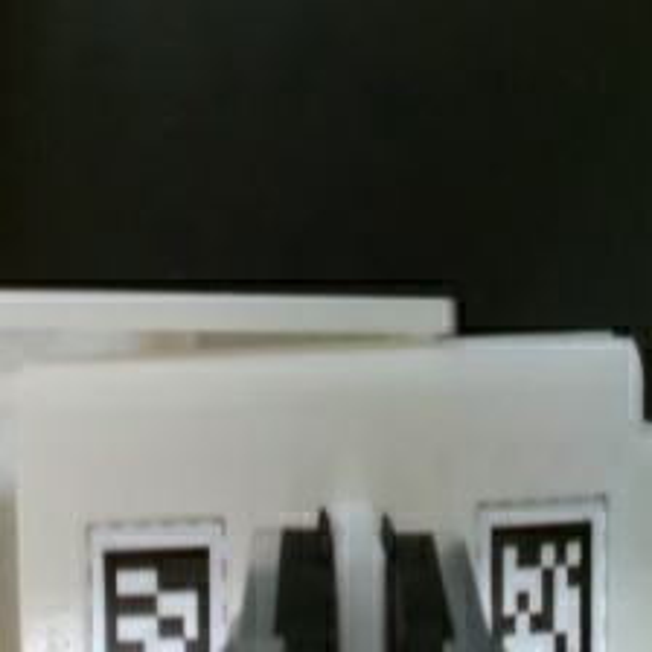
Question: Compute the norm of the vector from point (173, 141) to point (624, 170). (in cm) Tell me briefly.
Answer: Best guess: 15.0 cm.

Question: Compute the norm of the vector from point (199, 123) to point (580, 190). (in cm) Tell me briefly.
Answer: Best guess: 12.7 cm.

Question: Compute the norm of the vector from point (53, 161) to point (187, 62). (in cm) Tell me briefly.
Answer: Best guess: 4.5 cm.

